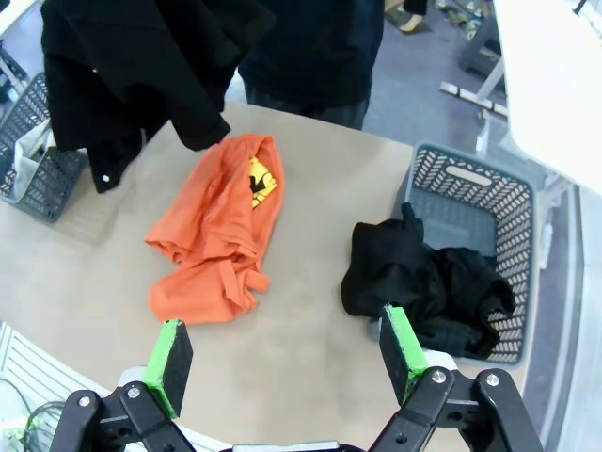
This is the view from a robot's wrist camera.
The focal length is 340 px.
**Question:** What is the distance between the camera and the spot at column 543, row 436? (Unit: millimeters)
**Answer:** 1165mm

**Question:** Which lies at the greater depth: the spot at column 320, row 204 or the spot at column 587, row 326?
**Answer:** the spot at column 587, row 326

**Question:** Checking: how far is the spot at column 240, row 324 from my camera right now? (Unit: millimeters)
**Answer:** 514mm

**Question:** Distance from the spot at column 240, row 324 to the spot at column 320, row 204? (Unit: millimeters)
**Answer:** 239mm

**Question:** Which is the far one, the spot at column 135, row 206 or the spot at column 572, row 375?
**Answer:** the spot at column 572, row 375

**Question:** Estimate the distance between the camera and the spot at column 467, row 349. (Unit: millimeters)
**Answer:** 461mm

